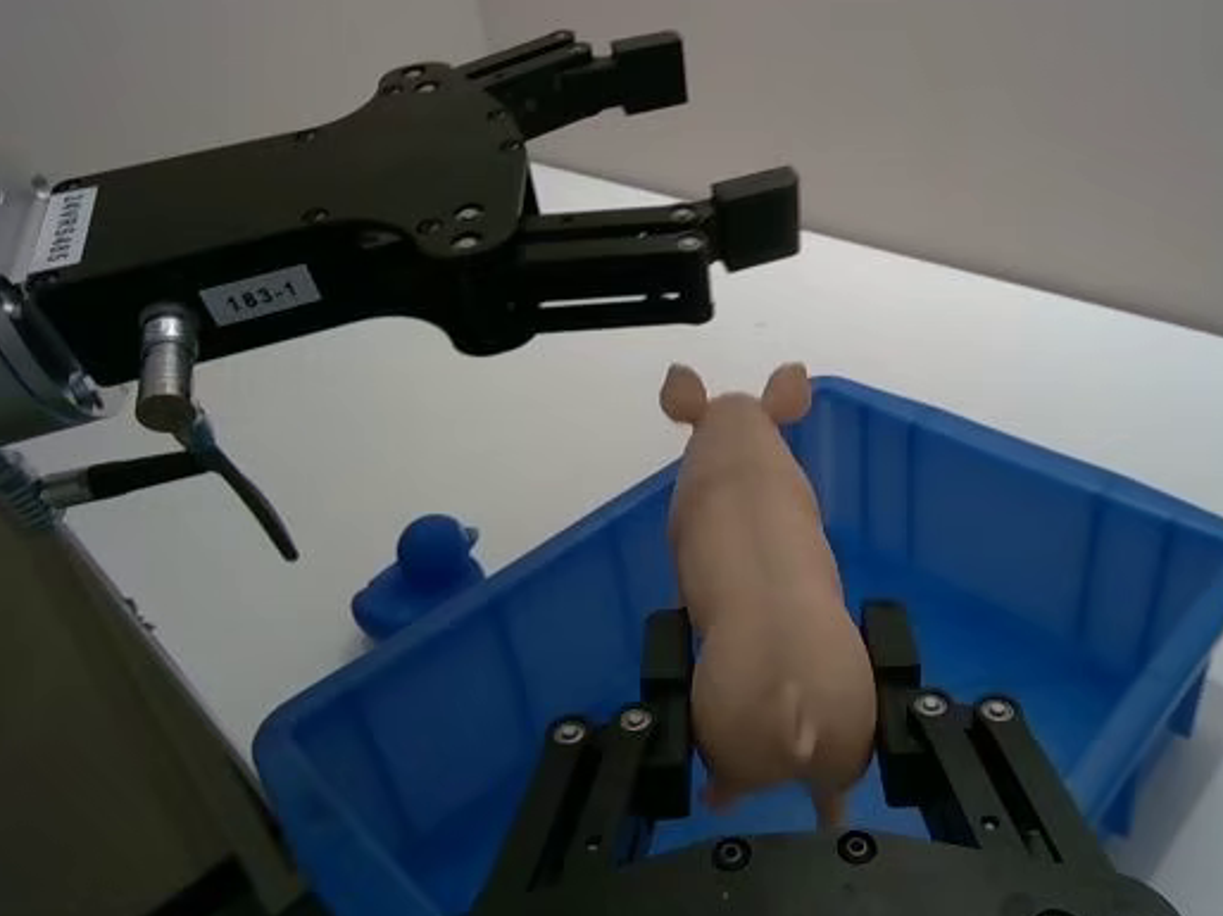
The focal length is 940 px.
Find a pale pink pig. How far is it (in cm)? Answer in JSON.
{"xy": [757, 574], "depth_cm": 15.9}
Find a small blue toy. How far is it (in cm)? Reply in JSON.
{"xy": [424, 569], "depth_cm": 35.9}
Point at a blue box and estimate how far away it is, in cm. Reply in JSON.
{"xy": [1064, 541], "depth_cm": 32.3}
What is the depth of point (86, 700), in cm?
94.1
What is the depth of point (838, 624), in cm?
15.5
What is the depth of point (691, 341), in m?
0.57
